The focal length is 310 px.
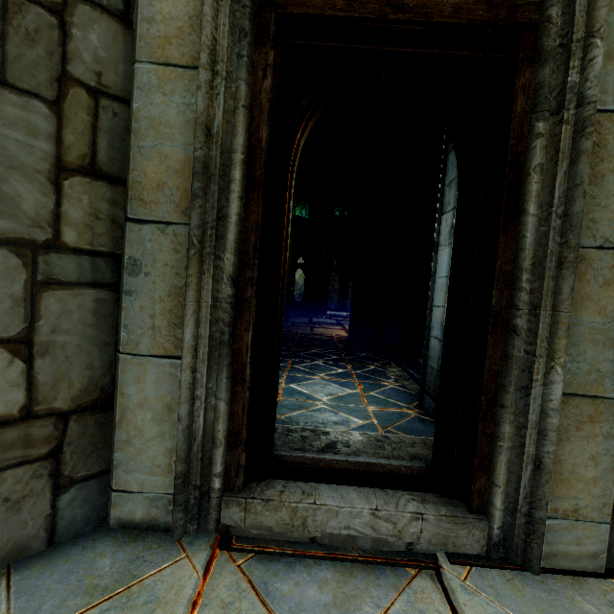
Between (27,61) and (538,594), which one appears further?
(538,594)

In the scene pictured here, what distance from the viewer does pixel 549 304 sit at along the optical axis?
1.50 metres

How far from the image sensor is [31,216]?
132 centimetres

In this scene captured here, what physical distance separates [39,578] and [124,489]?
0.40 meters

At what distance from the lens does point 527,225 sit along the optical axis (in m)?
1.51

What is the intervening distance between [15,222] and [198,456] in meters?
1.33

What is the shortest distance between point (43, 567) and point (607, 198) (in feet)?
10.2

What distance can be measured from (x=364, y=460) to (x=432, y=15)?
2525 mm

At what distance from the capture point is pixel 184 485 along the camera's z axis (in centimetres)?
154

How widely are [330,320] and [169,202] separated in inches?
549

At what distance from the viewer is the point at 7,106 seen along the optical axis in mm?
1239

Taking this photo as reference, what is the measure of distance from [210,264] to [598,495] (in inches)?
88.7

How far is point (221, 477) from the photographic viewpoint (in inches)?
63.2

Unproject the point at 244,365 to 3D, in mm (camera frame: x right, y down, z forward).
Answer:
(-331, 305, 1615)

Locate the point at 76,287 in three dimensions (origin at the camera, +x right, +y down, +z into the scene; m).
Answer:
(-1.08, -0.09, 1.44)

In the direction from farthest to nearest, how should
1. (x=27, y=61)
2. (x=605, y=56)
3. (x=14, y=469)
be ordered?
(x=605, y=56) → (x=14, y=469) → (x=27, y=61)

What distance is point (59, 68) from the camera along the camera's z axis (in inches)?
52.6

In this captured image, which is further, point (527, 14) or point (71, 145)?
point (527, 14)

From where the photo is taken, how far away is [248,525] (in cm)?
163

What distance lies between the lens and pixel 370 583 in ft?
4.74

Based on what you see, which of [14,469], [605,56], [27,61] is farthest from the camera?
[605,56]

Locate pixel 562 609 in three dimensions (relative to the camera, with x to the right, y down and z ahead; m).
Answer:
(1.13, 1.34, 1.36)
